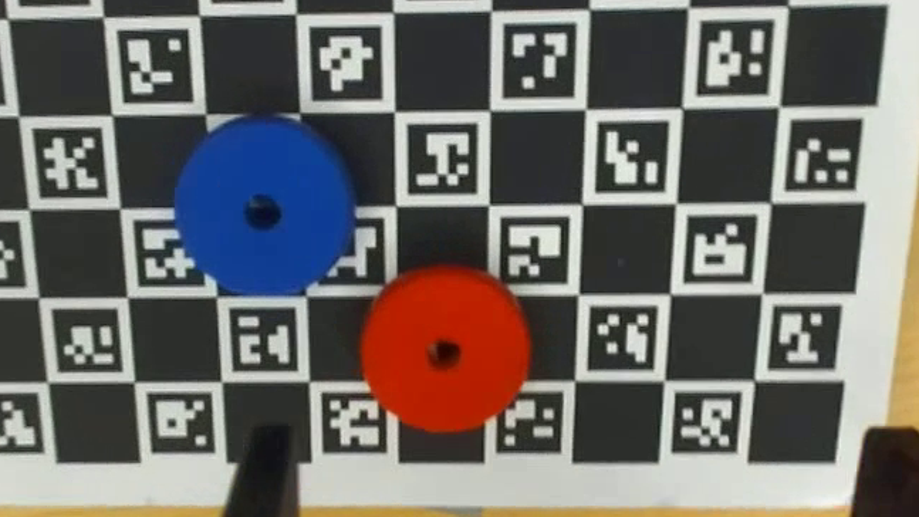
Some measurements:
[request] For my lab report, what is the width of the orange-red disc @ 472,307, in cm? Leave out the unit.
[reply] 3.6
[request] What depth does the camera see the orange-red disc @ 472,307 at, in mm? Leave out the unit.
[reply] 220
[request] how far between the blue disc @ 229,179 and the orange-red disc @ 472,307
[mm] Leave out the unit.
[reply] 57
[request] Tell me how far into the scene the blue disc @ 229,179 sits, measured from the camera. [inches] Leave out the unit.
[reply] 8.4
